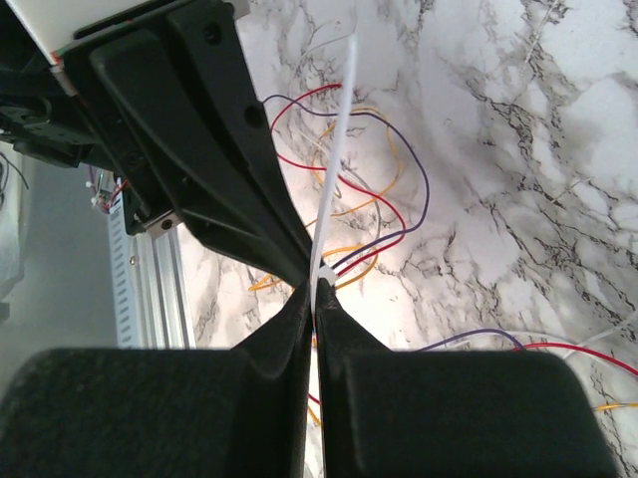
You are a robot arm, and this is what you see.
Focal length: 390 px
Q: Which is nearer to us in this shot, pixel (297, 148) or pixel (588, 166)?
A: Pixel (588, 166).
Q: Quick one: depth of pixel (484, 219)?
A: 0.234 meters.
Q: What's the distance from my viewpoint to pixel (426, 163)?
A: 0.261 meters.
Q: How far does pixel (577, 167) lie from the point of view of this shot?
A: 0.211 meters.
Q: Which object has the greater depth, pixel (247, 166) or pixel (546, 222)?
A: Pixel (546, 222).
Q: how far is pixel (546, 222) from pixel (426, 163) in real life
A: 0.083 meters.
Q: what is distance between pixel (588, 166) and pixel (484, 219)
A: 0.059 meters.
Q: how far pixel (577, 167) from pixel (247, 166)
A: 0.178 meters.
